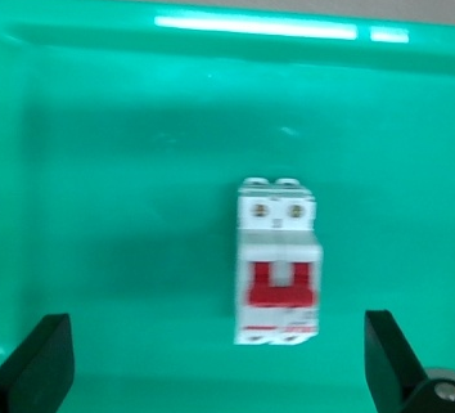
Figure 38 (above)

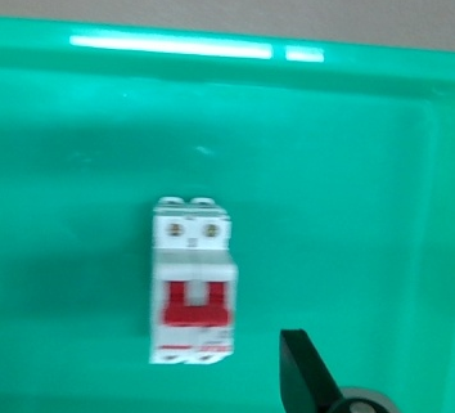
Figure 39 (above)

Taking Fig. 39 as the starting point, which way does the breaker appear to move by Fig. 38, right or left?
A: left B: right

B

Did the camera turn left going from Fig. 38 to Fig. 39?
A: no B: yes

A

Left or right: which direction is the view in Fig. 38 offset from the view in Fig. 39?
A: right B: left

B

